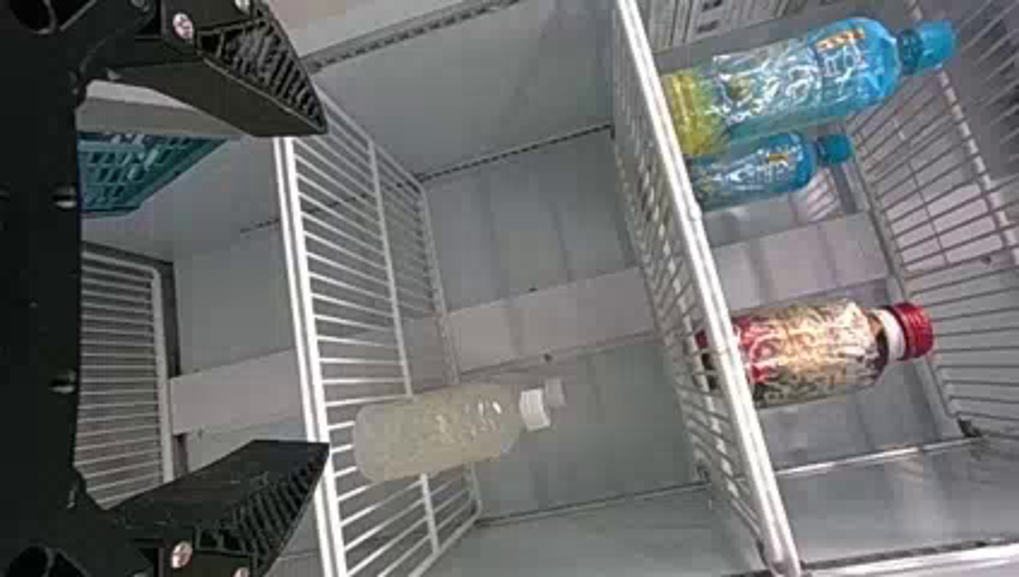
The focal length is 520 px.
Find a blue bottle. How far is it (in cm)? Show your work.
Pixel: (784, 87)
Edges: (802, 37), (826, 120)
Span in the image = √((826 − 802)² + (120 − 37)²) = 86 px
Real span ≈ 6.0 cm
Depth = focal length × real span / span in the image = 520 × 6.0 / 86 = 36.3 cm
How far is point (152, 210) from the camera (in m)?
0.666
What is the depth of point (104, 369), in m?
0.717
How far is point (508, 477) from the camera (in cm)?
68.0
